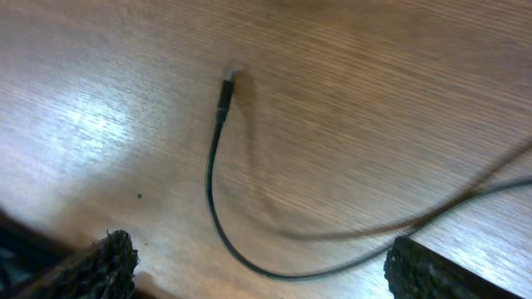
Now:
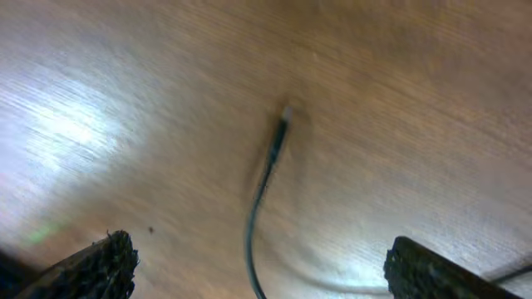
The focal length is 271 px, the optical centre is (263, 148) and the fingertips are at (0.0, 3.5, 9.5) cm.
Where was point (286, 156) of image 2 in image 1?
[237, 114]
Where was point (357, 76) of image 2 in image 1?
[286, 34]
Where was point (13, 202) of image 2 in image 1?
[32, 183]
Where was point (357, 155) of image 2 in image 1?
[297, 107]
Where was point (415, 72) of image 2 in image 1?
[334, 23]
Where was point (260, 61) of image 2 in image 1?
[205, 32]
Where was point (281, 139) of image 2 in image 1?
[229, 99]
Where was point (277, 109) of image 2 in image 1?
[223, 73]
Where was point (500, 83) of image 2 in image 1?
[411, 24]
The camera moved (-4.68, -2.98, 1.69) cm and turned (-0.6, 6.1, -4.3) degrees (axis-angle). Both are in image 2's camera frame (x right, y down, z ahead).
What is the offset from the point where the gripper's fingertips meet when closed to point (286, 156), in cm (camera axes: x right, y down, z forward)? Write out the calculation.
In image 1: (237, 114)
Lens distortion: small
With the camera's turn undone = (237, 114) rotated by (0.6, -6.1, 4.3) degrees = (210, 108)
Shift in x = 210 − 286 = -76 px
Pixels from centre = 210 − 263 = -53 px
Depth = (focal length × move right − pixels from centre × move ahead) ÷ shift = (271 × (-4.68) − (-53) × 1.69) ÷ (-76) = (-1268.28 − (-89.57)) ÷ (-76) = -1178.71 ÷ (-76) = 15.5 cm
Right of the camera = (x − centre x) × depth ÷ focal length = (286 − 263) × 15.5 ÷ 271 = 1.3 cm
Down from the camera = (y − centre y) × depth ÷ focal length = (156 − 148) × 15.5 ÷ 271 = 0.5 cm
From the fingertips = (right, down, depth) − fingertips = (1.3, 0.5, 15.5) − (0.0, 3.5, 9.5) = (1.3, -3.0, 6.0) cm
Between the fingers? no
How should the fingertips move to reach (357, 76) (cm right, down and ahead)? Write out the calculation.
In image 1: (286, 34)
Lens distortion: small
With the camera's turn undone = (286, 34) rotated by (0.6, -6.1, 4.3) degrees = (266, 32)
Shift in x = 266 − 357 = -91 px
Pixels from centre = 266 − 263 = 3 px
Depth = (focal length × move right − pixels from centre × move ahead) ÷ shift = (271 × (-4.68) − 3 × 1.69) ÷ (-91) = (-1268.28 − 5.07) ÷ (-91) = -1273.35 ÷ (-91) = 14.0 cm
Right of the camera = (x − centre x) × depth ÷ focal length = (357 − 263) × 14.0 ÷ 271 = 4.9 cm
Down from the camera = (y − centre y) × depth ÷ focal length = (76 − 148) × 14.0 ÷ 271 = -3.7 cm
From the fingertips = (right, down, depth) − fingertips = (4.9, -3.7, 14.0) − (0.0, 3.5, 9.5) = (4.9, -7.2, 4.5) cm
Between the fingers? no
